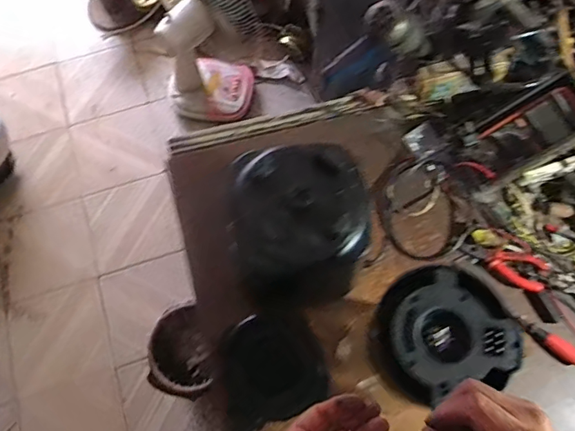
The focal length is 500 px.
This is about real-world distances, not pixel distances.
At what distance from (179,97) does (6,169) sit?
0.630 metres

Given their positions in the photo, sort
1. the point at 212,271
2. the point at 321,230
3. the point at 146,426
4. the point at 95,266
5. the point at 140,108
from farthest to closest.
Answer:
the point at 140,108, the point at 95,266, the point at 146,426, the point at 212,271, the point at 321,230

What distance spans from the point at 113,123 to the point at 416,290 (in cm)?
151.4

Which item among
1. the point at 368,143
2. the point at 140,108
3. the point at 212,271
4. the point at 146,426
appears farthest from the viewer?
the point at 140,108

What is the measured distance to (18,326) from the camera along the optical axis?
4.895 ft

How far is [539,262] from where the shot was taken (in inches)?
30.21

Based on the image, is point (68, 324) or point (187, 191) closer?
point (187, 191)

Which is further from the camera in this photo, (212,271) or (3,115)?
(3,115)

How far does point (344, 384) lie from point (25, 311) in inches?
46.85

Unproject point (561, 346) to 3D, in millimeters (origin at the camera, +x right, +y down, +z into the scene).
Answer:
(406, 193, 734)

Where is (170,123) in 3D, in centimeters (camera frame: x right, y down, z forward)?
(-41.3, -32.4, 175.1)

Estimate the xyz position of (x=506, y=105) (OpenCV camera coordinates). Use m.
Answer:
(0.348, -0.174, 0.786)

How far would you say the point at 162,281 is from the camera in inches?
61.08

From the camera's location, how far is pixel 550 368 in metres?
0.743

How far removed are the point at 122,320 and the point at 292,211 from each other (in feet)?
3.668

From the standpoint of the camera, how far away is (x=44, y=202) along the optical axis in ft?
5.498

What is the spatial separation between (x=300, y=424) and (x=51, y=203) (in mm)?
1482

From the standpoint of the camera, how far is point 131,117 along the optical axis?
5.846ft

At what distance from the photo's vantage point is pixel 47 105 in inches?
69.51

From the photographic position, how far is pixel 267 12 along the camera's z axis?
6.070ft

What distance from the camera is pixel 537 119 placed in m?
0.768

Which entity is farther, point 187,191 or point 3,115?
point 3,115

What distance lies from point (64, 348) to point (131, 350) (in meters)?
0.200
